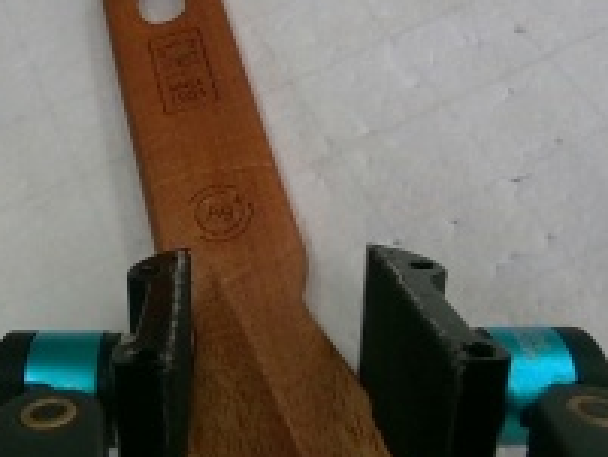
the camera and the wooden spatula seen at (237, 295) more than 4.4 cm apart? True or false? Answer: True
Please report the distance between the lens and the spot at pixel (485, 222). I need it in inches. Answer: Its depth is about 4.9 in.
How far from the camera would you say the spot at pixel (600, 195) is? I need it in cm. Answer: Roughly 12.7 cm from the viewpoint.
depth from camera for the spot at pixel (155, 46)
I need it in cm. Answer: Around 13.8 cm.
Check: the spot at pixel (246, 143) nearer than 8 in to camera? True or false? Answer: True
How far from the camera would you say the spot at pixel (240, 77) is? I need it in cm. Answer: It's roughly 12.8 cm from the lens.
